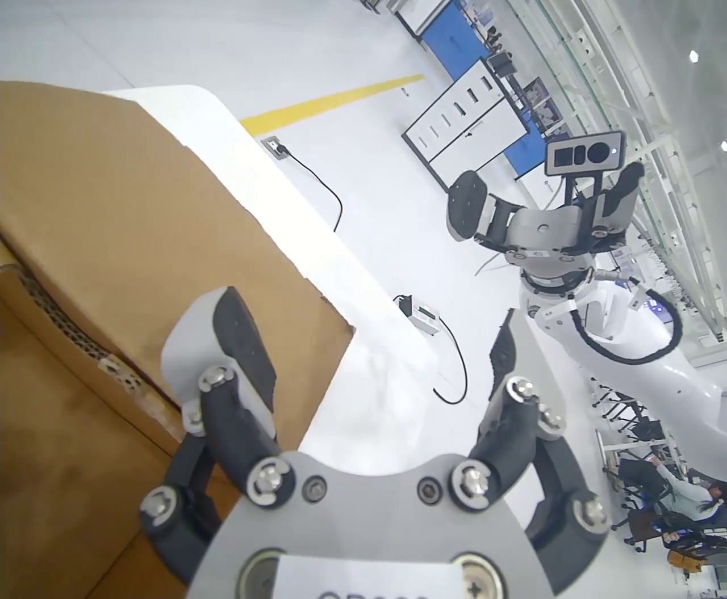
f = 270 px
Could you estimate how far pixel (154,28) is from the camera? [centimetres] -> 105.2 centimetres
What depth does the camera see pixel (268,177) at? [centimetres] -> 39.6 centimetres
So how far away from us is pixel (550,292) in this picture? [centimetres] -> 27.9 centimetres
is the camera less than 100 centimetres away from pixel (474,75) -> no
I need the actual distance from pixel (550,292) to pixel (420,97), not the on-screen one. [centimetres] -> 376.4 centimetres
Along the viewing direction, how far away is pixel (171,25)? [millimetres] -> 1121 millimetres
